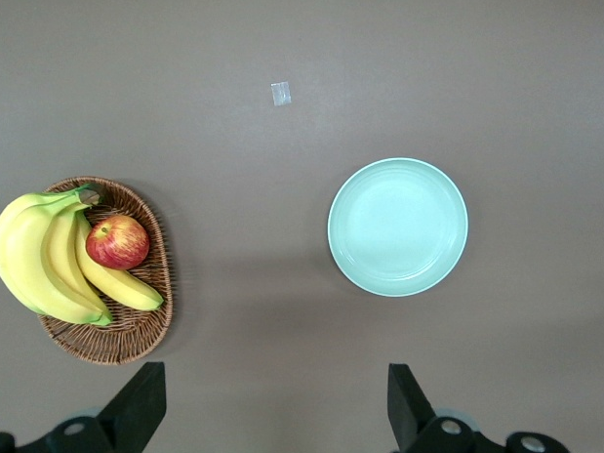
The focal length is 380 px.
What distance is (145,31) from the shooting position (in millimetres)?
523

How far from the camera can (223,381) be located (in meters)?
0.594

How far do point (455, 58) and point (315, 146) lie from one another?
0.746 ft

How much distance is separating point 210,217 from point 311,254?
160 mm

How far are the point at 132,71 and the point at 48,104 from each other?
133 mm

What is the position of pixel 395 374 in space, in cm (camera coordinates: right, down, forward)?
(3.5, 5.5, 13.9)

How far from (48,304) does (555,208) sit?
70.3cm

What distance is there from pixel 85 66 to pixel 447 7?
509 millimetres

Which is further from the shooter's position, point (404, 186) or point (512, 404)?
point (512, 404)

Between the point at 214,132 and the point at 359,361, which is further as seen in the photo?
the point at 359,361

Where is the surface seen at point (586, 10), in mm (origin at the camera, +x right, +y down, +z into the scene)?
(383, -291, 509)

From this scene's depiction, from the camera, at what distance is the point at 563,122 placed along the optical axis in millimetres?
530

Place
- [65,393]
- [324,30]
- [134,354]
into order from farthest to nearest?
[65,393] → [134,354] → [324,30]

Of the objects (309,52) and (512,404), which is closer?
(309,52)

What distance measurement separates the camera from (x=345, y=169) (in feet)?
1.788

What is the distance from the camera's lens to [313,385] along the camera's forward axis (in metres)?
0.592

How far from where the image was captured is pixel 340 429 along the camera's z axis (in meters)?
0.602

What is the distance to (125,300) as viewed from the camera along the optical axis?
1.730 ft

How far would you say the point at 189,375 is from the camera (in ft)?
1.949

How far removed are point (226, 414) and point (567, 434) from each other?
0.542m

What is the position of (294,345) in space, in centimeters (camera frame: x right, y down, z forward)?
(-1.2, 18.3, 58.3)

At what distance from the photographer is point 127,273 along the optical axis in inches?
21.20

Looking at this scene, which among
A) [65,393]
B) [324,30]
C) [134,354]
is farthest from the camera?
[65,393]
